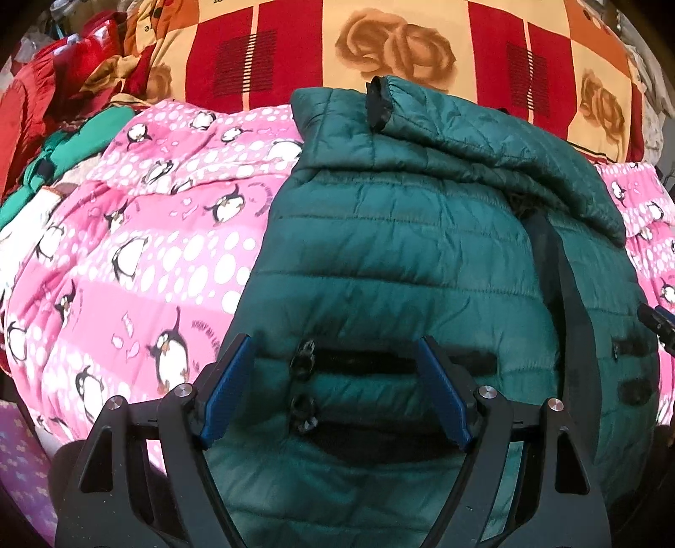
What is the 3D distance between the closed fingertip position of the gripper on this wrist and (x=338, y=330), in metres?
0.008

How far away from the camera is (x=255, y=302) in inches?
5.63

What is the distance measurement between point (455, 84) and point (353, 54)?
176mm

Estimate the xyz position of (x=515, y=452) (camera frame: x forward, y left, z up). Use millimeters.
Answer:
(91, -99, -96)

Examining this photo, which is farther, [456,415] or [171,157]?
[171,157]

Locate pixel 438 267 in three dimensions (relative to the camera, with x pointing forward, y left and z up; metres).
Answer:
(0.154, -0.065, 0.006)

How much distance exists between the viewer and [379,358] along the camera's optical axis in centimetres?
12.7

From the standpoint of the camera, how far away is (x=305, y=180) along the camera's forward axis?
0.647ft

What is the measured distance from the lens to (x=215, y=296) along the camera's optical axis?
0.165m

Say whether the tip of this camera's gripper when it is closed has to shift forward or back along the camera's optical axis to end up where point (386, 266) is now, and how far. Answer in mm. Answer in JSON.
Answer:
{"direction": "forward", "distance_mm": 24}

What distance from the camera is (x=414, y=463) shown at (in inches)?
3.88

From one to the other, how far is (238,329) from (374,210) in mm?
118

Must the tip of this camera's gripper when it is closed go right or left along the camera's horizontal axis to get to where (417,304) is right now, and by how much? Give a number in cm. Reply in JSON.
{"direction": "right", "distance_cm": 4.7}

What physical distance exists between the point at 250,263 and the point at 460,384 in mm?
151

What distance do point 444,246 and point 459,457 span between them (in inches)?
5.08

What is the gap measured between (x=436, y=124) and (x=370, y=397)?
0.222m

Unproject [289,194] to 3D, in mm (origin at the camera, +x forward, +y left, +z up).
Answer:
(189, 34, 62)

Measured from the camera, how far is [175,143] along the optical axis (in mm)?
310

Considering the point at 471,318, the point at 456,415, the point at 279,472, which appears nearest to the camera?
the point at 456,415

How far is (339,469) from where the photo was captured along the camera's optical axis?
100mm

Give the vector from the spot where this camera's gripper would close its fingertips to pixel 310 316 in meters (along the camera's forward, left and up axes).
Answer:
(0.008, 0.013, 0.013)

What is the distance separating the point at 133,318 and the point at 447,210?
10.47 inches

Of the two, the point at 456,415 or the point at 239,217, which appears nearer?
the point at 456,415

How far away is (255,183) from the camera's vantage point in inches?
9.22

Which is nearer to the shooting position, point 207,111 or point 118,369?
point 118,369

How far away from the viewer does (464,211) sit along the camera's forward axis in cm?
18.2

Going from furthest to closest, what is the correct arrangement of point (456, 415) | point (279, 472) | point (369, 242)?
point (369, 242)
point (279, 472)
point (456, 415)
